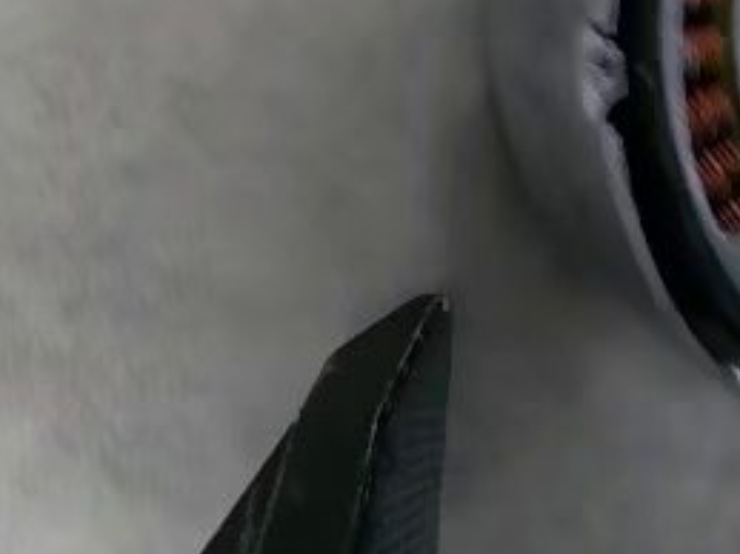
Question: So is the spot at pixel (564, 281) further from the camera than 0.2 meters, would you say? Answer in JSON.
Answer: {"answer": false}

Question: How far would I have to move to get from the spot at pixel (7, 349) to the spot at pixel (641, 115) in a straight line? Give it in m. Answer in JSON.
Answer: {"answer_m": 0.052}

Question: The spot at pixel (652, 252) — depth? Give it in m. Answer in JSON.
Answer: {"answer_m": 0.094}

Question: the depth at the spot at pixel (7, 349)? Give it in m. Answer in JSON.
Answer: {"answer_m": 0.091}

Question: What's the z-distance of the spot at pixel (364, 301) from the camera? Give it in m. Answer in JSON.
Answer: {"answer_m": 0.099}

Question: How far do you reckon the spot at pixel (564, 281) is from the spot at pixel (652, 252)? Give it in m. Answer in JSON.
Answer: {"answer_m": 0.011}

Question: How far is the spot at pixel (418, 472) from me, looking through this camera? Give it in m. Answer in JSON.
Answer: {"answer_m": 0.089}

